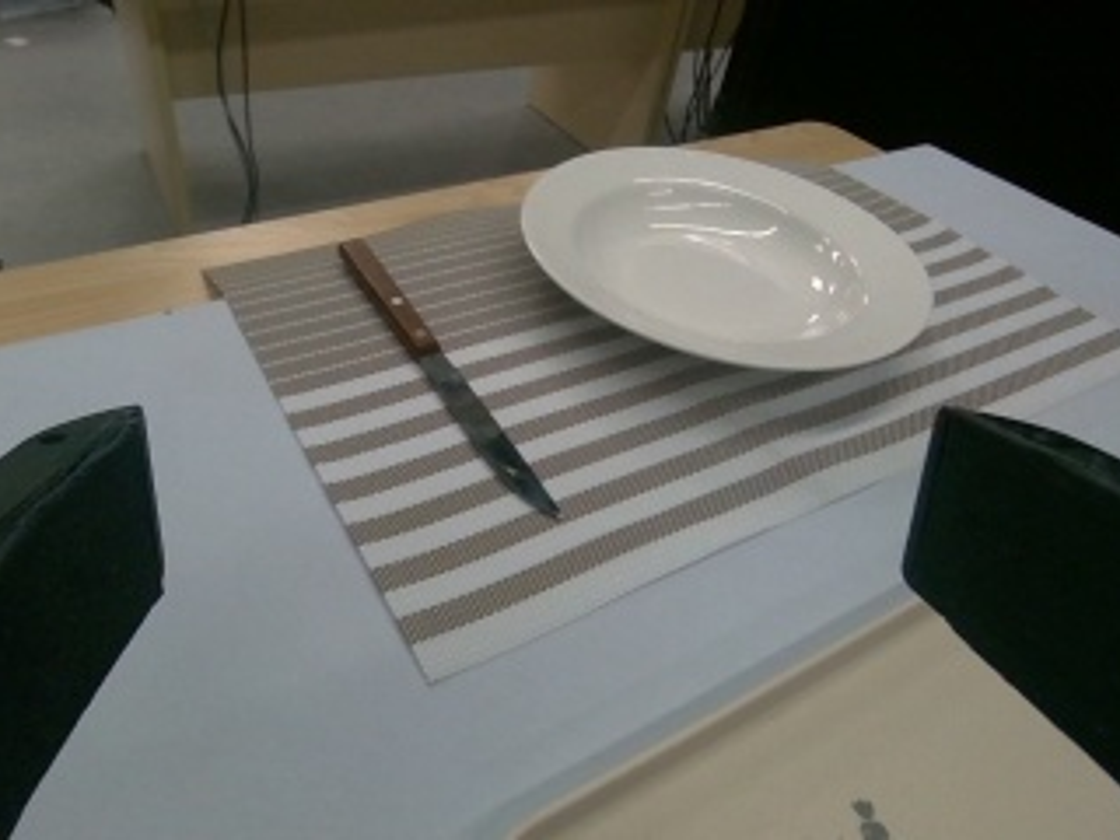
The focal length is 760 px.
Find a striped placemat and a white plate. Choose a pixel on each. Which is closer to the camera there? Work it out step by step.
Striped placemat: pixel (684, 446), depth ≈ 33.9 cm
White plate: pixel (705, 250), depth ≈ 45.0 cm
Depths: 33.9 < 45.0
Answer: striped placemat
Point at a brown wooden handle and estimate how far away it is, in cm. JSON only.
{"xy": [372, 274], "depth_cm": 40.1}
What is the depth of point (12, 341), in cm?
39.0
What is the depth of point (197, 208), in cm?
177.8
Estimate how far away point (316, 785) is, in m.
0.225
